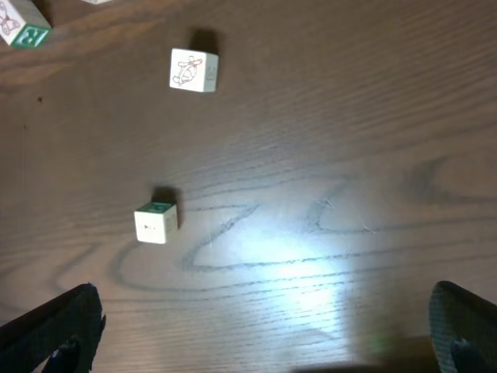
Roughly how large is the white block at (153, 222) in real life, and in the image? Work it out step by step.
True span ≈ 4.0 cm
Endpoints: (135, 222), (177, 222)
Span in pixels = 177 − 135 = 42 px
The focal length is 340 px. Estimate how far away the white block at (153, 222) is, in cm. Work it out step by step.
Depth = focal length × true span ÷ span in pixels = 340 × 4.0 ÷ 42 = 32.4 cm
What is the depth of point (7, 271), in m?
0.422
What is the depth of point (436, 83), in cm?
25.3
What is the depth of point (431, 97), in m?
0.256
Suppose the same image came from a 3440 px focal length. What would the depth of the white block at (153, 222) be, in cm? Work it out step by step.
Depth = focal length × true span ÷ span in pixels = 3440 × 4.0 ÷ 42 = 327.6 cm
